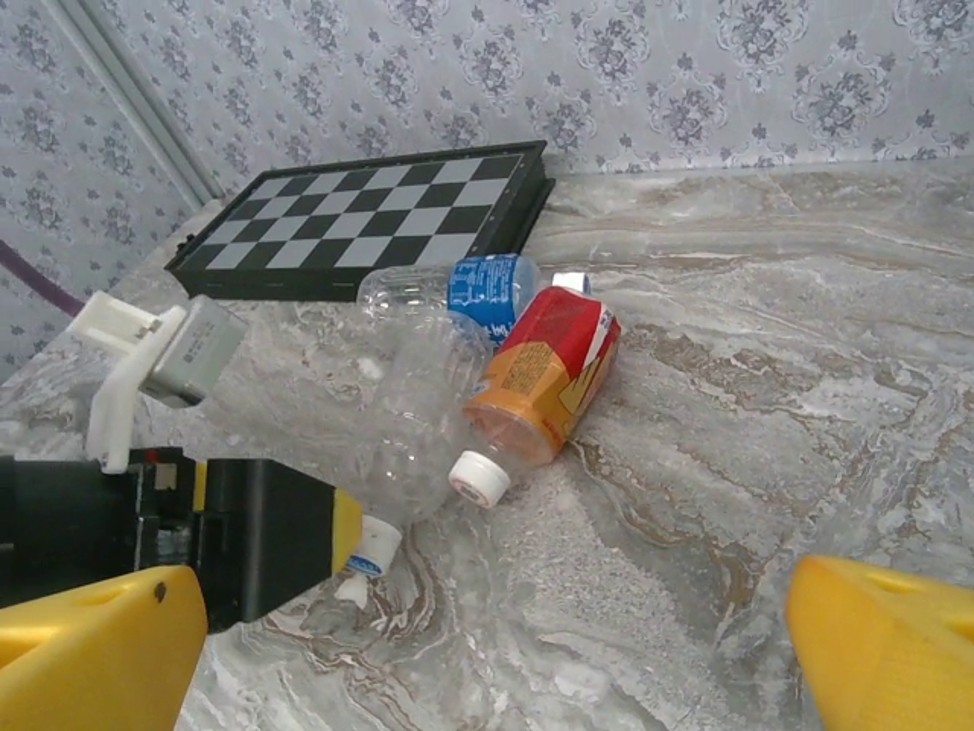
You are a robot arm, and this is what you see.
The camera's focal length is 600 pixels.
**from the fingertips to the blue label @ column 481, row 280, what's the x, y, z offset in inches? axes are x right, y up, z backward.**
(-0.2, 3.6, -11.6)

